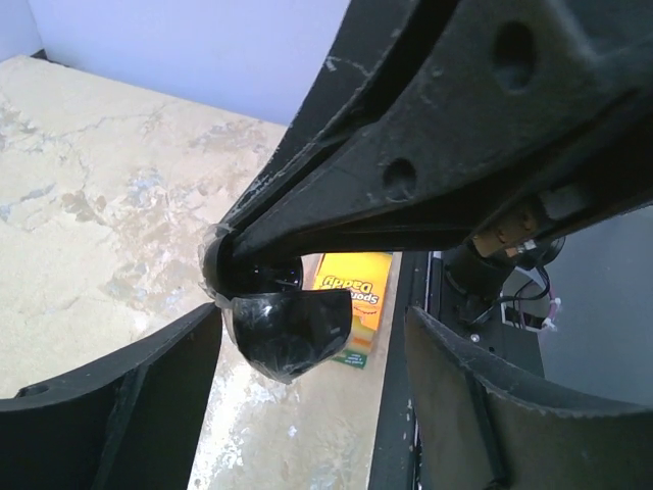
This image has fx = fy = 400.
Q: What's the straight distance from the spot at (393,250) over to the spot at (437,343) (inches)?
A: It's about 1.6in.
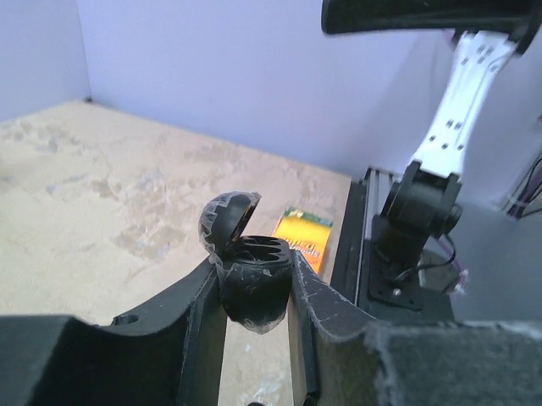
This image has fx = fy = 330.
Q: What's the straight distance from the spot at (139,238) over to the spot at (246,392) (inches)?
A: It's about 10.0in.
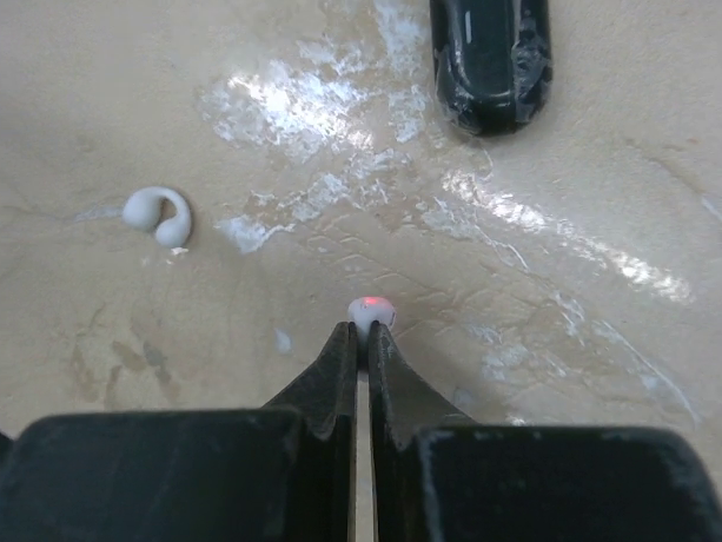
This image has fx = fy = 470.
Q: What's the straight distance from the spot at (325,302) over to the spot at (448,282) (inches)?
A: It's about 1.9in.
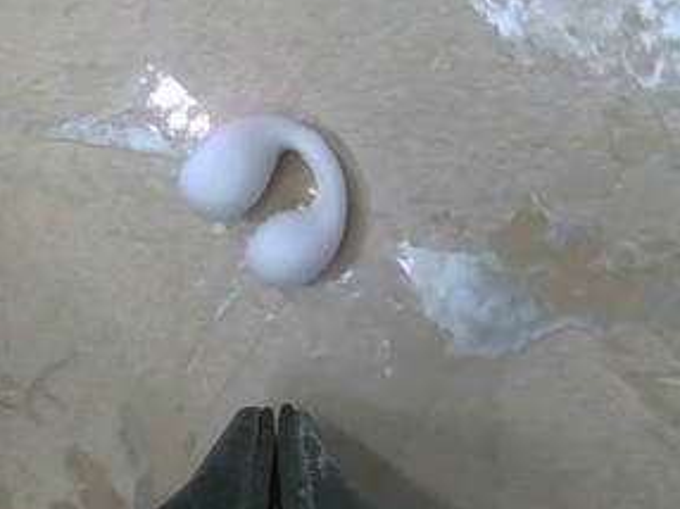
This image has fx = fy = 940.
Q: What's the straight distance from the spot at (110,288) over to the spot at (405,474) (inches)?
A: It's about 2.4in.
